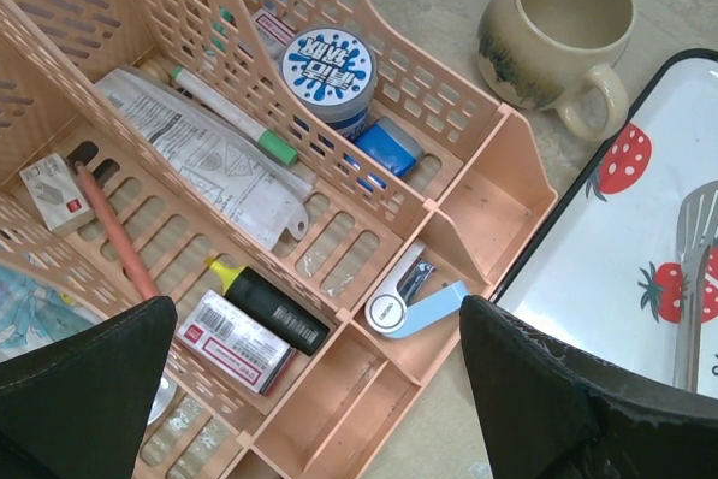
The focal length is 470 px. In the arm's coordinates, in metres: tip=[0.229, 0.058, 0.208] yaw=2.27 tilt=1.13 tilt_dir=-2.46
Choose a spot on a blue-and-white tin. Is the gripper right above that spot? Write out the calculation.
Blue-and-white tin: at (328, 66)
Where the gripper would land: (318, 342)
Offset right in the image ≈ 0.006 m
Offset up in the image ≈ 0.172 m
Image right, in the arm's axes = (cos(yaw), sin(yaw)) = (cos(2.27), sin(2.27)) = (-0.644, 0.765)
Image up, in the arm's axes = (-sin(yaw), cos(yaw)) = (-0.765, -0.644)
Move = offset right × image right + offset up × image up = 0.006 × (-0.644, 0.765) + 0.172 × (-0.765, -0.644) = (-0.135, -0.106) m
New position = tip + move = (0.229, 0.058) + (-0.135, -0.106) = (0.094, -0.048) m
Distance to move = √((-0.135)² + (-0.106)²) = 0.172 m
Lined up (within 0.02 m)? 0.172 ≥ 0.02, so no
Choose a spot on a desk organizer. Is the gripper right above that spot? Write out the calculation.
Desk organizer: at (53, 10)
Where the gripper would land: (318, 342)
Offset right in the image ≈ -0.163 m
Offset up in the image ≈ 0.191 m
Image right, in the arm's axes = (cos(yaw), sin(yaw)) = (cos(2.27), sin(2.27)) = (-0.644, 0.765)
Image up, in the arm's axes = (-sin(yaw), cos(yaw)) = (-0.765, -0.644)
Move = offset right × image right + offset up × image up = -0.163 × (-0.644, 0.765) + 0.191 × (-0.765, -0.644) = (-0.041, -0.248) m
New position = tip + move = (0.229, 0.058) + (-0.041, -0.248) = (0.188, -0.190) m
Distance to move = √((-0.041)² + (-0.248)²) = 0.251 m
Lined up (within 0.02 m)? 0.251 ≥ 0.02, so no
